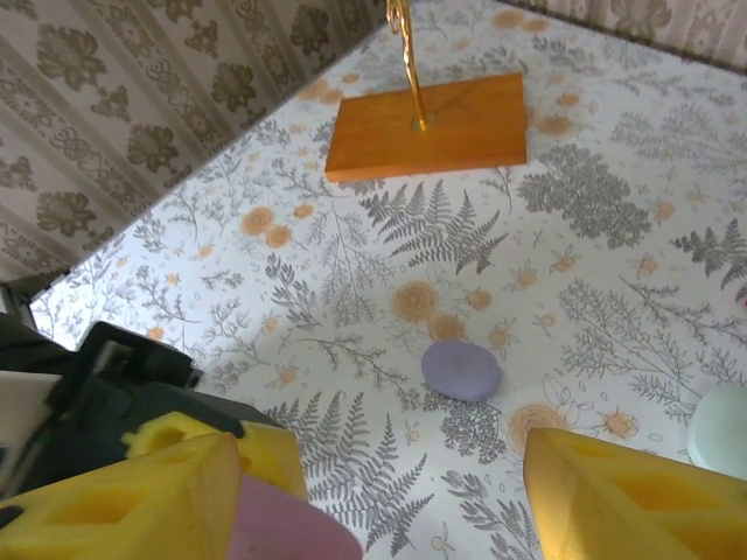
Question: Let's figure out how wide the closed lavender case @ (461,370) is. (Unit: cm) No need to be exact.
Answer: 6 cm

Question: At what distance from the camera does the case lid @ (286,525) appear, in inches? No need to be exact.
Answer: 5 in

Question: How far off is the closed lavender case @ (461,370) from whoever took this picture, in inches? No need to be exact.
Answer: 13 in

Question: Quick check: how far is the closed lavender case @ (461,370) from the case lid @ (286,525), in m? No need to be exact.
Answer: 0.24 m

